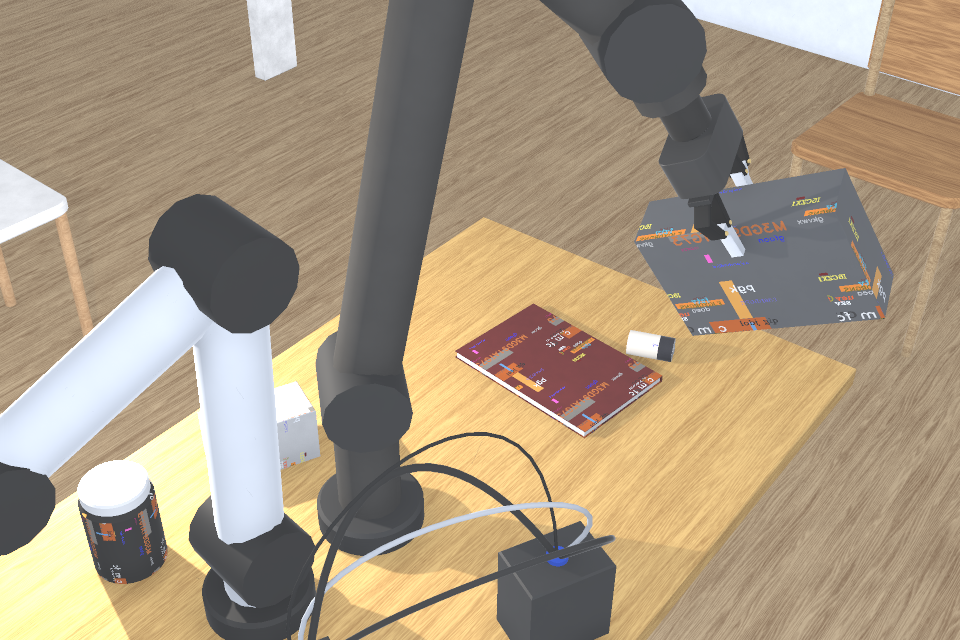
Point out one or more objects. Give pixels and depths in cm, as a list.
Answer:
- box (781, 262): 115.6 cm
- jar (122, 521): 118.6 cm

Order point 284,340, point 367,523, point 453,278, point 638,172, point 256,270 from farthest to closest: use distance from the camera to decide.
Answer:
1. point 638,172
2. point 284,340
3. point 453,278
4. point 367,523
5. point 256,270

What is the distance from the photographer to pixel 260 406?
1.04 m

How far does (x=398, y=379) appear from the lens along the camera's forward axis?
1.18m

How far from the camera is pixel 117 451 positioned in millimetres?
2620

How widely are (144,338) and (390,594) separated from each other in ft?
1.42

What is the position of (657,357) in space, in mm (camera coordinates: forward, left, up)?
(1550, -237, -50)

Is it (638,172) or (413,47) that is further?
(638,172)

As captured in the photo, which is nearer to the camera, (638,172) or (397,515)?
(397,515)

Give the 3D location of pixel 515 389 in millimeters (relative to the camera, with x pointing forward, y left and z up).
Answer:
(1500, -46, -90)

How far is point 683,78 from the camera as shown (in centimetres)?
101.5

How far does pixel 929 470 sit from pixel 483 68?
7.693 ft

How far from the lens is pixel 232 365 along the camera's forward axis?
100.2 centimetres

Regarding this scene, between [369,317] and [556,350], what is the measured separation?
1.613ft

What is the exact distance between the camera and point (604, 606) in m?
1.16

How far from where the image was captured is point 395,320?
1126 millimetres

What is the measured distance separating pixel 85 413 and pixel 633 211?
266.0cm

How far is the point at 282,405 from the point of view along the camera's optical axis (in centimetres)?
137.0
